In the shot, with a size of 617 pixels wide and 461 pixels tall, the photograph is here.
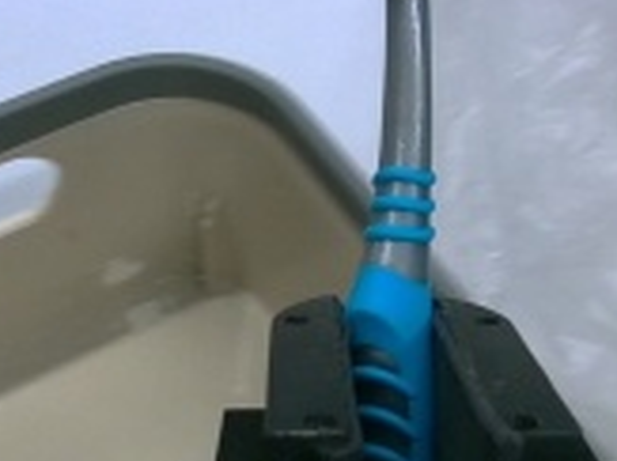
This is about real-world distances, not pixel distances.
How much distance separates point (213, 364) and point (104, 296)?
0.132ft

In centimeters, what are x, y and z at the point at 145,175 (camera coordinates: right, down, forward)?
(-4.5, -1.5, 23.2)

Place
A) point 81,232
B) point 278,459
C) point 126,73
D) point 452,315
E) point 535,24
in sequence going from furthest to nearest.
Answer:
1. point 535,24
2. point 81,232
3. point 126,73
4. point 452,315
5. point 278,459

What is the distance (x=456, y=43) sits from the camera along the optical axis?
0.35m

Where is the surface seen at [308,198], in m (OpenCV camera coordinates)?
(0.000, -0.008, 0.211)

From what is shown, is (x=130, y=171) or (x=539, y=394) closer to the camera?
(x=539, y=394)

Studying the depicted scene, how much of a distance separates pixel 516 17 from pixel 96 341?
0.23 metres

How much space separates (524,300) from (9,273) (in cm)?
16.5

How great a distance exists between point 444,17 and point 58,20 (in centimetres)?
16.4

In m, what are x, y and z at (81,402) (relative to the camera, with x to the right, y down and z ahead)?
(-0.069, 0.053, 0.247)

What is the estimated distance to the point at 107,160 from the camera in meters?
0.22

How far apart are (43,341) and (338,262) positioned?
10.2 centimetres

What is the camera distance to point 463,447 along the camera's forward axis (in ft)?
0.27

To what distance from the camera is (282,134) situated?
21.0 centimetres

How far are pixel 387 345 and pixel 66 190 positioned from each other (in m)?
0.15

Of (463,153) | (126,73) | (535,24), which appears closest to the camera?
(126,73)

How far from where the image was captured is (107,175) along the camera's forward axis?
227 mm

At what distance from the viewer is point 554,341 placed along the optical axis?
0.887 ft

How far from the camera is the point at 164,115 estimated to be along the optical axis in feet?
0.71

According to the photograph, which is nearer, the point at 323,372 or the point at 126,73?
the point at 323,372

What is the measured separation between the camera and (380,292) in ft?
0.33

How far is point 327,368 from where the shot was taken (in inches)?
3.48

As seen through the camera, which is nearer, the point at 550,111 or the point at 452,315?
the point at 452,315
